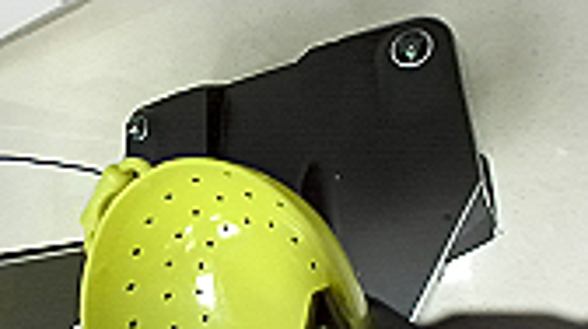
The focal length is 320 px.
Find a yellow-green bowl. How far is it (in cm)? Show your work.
Pixel: (211, 253)
Edges: (85, 243), (337, 243)
Span in the image = 337 - 85 = 252 px
Actual span ~ 11.6 cm
Depth = focal length * actual span / span in the image = 320 * 11.6 / 252 = 14.7 cm
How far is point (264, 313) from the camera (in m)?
0.151
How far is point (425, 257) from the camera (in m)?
0.381
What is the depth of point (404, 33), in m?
0.434
